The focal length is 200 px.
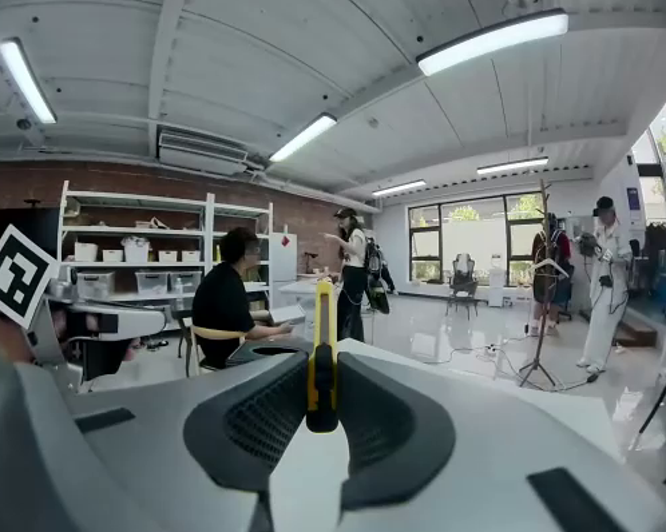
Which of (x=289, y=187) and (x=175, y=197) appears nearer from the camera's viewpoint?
(x=175, y=197)

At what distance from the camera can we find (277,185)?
3541 millimetres

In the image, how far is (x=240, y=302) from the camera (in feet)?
3.444

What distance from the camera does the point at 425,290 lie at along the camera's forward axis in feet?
15.590

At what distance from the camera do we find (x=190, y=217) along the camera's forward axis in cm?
272.9

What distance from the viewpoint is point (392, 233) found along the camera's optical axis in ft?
17.163

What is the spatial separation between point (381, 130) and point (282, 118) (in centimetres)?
134.1

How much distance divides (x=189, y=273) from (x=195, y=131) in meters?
1.905

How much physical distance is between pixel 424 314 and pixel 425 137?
2984 mm

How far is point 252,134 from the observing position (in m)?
2.411

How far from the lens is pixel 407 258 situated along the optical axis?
5.003 meters

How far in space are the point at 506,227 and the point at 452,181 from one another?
5.287ft

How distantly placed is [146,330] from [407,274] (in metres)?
5.311

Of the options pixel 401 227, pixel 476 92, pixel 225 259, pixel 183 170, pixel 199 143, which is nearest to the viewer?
pixel 225 259

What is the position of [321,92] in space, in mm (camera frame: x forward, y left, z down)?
(1745, 113, -1844)

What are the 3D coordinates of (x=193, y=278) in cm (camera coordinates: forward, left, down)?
(231.5, 181.5, 17.8)

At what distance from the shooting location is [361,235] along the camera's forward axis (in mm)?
1999

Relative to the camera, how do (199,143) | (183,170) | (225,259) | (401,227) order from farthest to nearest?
(401,227)
(183,170)
(199,143)
(225,259)

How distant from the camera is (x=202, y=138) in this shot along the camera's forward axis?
2.161 metres

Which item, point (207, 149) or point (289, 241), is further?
point (289, 241)

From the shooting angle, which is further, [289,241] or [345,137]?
[289,241]

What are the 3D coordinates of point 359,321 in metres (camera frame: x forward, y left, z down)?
(2.038, -0.269, 0.571)

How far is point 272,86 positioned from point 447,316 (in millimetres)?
4222
